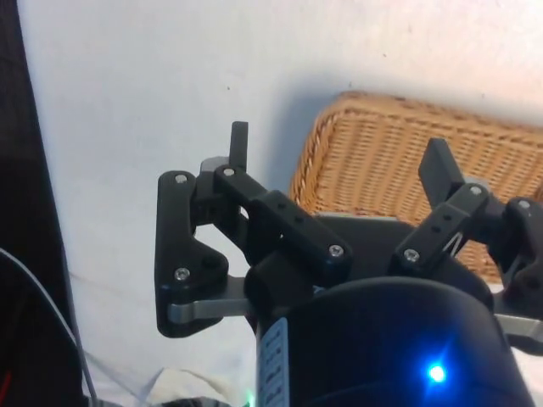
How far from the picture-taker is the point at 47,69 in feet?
1.585

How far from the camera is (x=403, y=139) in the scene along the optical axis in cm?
50.9

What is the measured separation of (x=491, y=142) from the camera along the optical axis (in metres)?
0.514

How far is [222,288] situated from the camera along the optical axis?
0.146 meters

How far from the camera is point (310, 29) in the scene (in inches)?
17.72

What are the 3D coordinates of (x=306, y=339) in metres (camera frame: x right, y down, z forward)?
(0.007, 0.027, 0.112)

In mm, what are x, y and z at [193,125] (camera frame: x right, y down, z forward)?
(-80, -87, 518)

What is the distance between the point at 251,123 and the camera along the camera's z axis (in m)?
0.514

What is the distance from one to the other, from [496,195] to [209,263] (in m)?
0.486

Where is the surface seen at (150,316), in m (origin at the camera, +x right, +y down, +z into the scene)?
(-0.174, 0.148, 0.735)

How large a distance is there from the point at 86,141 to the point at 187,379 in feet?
1.511

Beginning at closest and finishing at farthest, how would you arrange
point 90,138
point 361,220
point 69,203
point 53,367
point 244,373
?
point 361,220
point 90,138
point 69,203
point 244,373
point 53,367

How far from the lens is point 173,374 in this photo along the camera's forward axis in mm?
827

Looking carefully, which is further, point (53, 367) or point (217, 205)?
point (53, 367)

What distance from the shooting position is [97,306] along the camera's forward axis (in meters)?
0.721

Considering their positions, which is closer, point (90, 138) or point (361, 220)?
point (361, 220)

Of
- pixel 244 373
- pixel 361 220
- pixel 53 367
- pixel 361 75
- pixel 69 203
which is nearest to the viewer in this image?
pixel 361 220

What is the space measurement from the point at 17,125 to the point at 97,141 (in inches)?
24.84

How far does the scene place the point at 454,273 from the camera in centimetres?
13.8

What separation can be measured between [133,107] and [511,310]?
1.427 feet

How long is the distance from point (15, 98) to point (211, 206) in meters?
0.991

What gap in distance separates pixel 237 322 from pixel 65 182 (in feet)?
1.016
